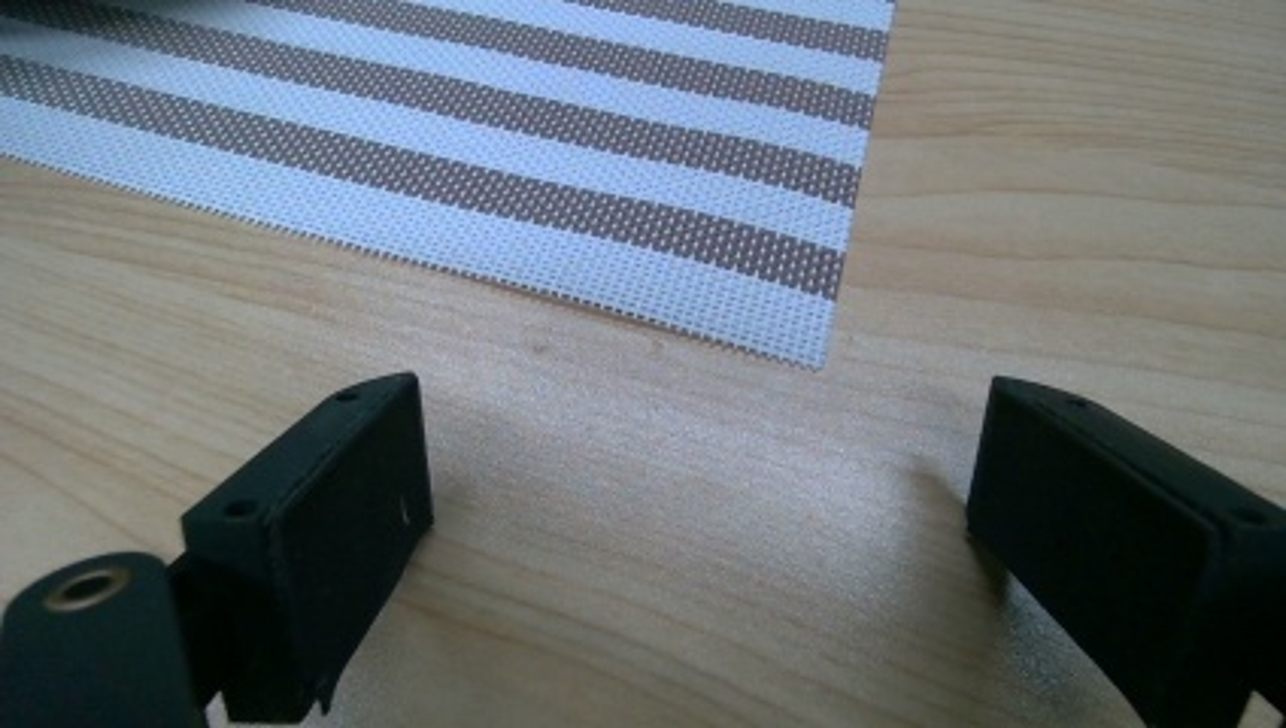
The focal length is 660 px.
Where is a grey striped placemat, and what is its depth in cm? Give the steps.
Location: (595, 153)
Edge pixels: (113, 183), (856, 183)
Span in the image = 856 - 113 = 743 px
Real span ~ 15.0 cm
Distance = focal length * real span / span in the image = 660 * 15.0 / 743 = 13.3 cm
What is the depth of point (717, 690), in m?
0.089
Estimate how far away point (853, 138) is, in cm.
13.8
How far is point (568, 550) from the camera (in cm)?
9.8
